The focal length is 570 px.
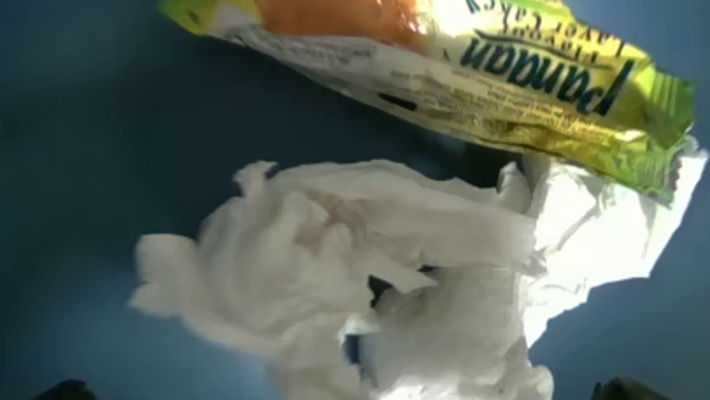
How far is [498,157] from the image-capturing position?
6.35 inches

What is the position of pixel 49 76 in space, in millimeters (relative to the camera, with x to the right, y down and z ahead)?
(-71, -29, 130)

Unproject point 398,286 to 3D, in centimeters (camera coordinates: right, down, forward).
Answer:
(0.9, 1.9, 12.5)

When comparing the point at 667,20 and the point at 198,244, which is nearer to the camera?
the point at 198,244

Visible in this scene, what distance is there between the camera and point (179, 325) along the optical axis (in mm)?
145

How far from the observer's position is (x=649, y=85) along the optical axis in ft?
0.468

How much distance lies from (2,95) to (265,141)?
0.204ft

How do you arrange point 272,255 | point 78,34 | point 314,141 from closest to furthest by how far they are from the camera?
point 272,255 → point 78,34 → point 314,141

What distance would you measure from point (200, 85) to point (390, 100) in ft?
0.166

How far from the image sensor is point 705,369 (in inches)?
5.30

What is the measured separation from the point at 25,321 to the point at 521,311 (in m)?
0.108

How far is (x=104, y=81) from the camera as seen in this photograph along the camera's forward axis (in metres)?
0.140

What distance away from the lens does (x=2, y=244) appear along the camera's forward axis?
0.121m

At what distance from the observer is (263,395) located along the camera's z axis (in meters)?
0.150

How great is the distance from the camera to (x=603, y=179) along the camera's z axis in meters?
0.139

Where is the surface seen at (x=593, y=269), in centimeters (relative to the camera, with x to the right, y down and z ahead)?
(5.9, 1.7, 14.2)

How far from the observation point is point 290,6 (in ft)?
0.464

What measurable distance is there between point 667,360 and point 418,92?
0.298ft

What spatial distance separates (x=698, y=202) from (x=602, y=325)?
0.132 ft

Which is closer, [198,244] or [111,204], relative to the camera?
[198,244]

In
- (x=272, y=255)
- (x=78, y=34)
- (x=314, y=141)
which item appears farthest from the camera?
(x=314, y=141)

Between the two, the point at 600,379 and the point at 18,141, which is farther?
the point at 600,379
